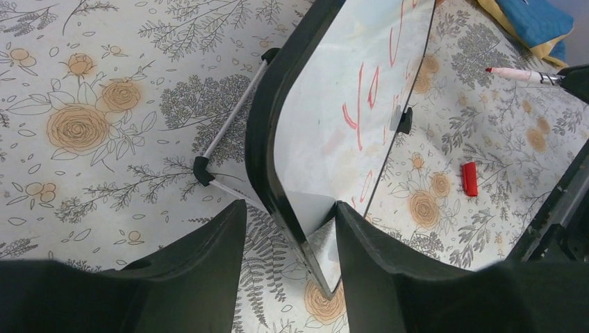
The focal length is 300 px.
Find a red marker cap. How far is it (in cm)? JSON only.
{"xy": [469, 168], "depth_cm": 35.1}
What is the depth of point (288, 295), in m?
0.240
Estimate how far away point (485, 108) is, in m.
0.412
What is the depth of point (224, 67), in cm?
28.2
